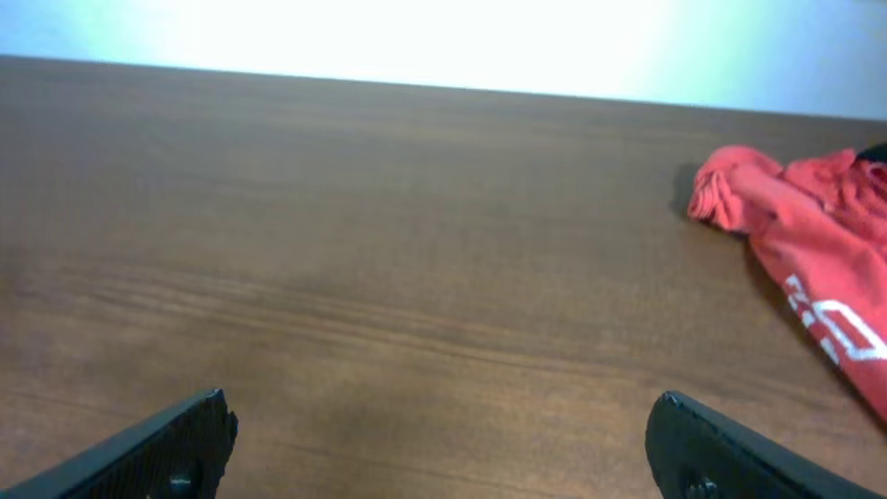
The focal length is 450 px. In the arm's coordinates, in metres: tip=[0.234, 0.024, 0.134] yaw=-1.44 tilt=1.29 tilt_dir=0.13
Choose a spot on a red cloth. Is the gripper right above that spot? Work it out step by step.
Red cloth: at (808, 208)
Where the gripper would land: below the image
Offset right in the image ≈ 0.270 m
Offset up in the image ≈ 0.221 m
Image right, in the arm's axes = (cos(yaw), sin(yaw)) = (cos(-1.44), sin(-1.44)) = (0.130, -0.991)
Image up, in the arm's axes = (-sin(yaw), cos(yaw)) = (0.991, 0.130)
Move = offset right * image right + offset up * image up = 0.270 * (0.130, -0.991) + 0.221 * (0.991, 0.130) = (0.254, -0.239) m
Goal = tip + move = (0.234, 0.024) + (0.254, -0.239) = (0.488, -0.215) m
Distance to move = sqrt(0.254^2 + (-0.239)^2) = 0.349 m
Lined up (within 0.02 m)? 0.349 >= 0.02, so no
